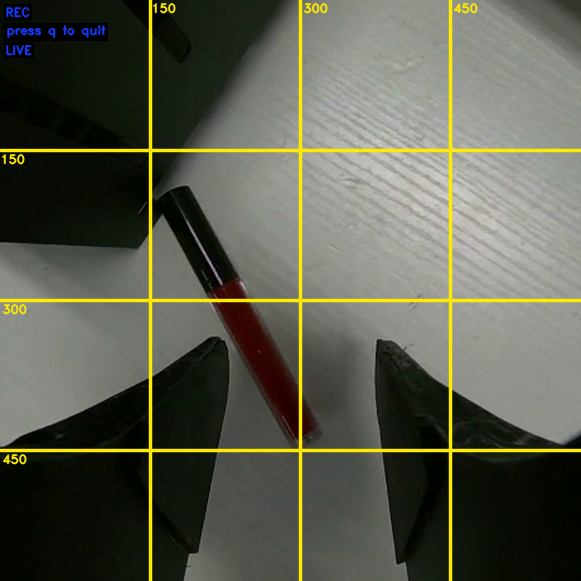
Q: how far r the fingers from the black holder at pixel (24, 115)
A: approx 91 mm
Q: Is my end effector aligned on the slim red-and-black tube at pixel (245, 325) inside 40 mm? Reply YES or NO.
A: YES
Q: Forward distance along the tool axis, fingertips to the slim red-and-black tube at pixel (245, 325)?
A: It's 24 mm.
